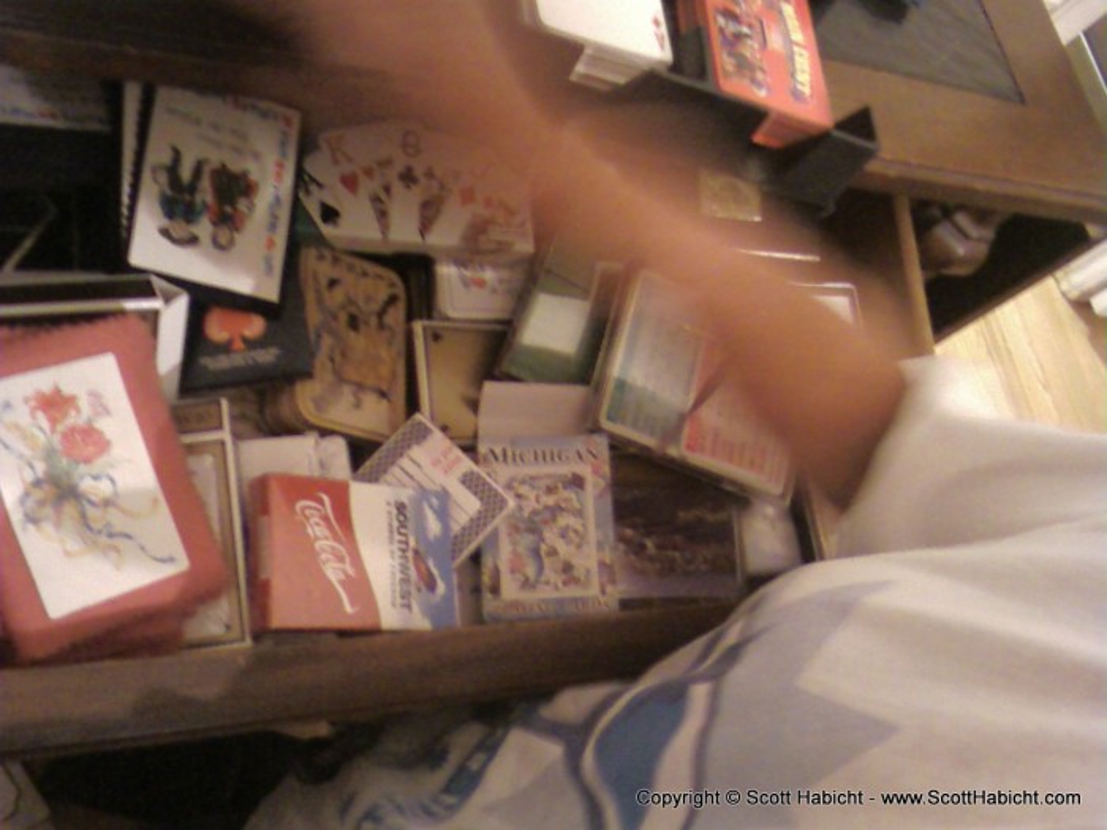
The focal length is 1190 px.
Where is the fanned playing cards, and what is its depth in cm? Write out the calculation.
Position in the image: (415, 193)
Endpoints: (301, 173), (530, 215)
Span in the image = √((530 − 301)² + (215 − 173)²) = 233 px
Actual span ≈ 11.3 cm
Distance = focal length × actual span ÷ span in the image = 1190 × 11.3 ÷ 233 = 57.7 cm
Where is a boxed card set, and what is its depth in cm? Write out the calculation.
Position in the image: (214, 193)
Endpoints: (204, 94), (225, 301)
Span in the image = √((225 − 204)² + (301 − 94)²) = 208 px
Actual span ≈ 9.1 cm
Distance = focal length × actual span ÷ span in the image = 1190 × 9.1 ÷ 208 = 52.1 cm
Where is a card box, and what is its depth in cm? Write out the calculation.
Position in the image: (691, 391)
Endpoints: (615, 324), (793, 479)
Span in the image = √((793 − 615)² + (479 − 324)²) = 236 px
Actual span ≈ 12.1 cm
Distance = focal length × actual span ÷ span in the image = 1190 × 12.1 ÷ 236 = 61.0 cm
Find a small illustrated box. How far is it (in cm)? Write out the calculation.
Position in the image: (348, 557)
Endpoints: (250, 543), (453, 573)
Span in the image = √((453 − 250)² + (573 − 543)²) = 205 px
Actual span ≈ 8.7 cm
Distance = focal length × actual span ÷ span in the image = 1190 × 8.7 ÷ 205 = 50.5 cm
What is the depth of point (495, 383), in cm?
59.3
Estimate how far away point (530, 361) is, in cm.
59.9
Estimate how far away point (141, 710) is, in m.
0.422
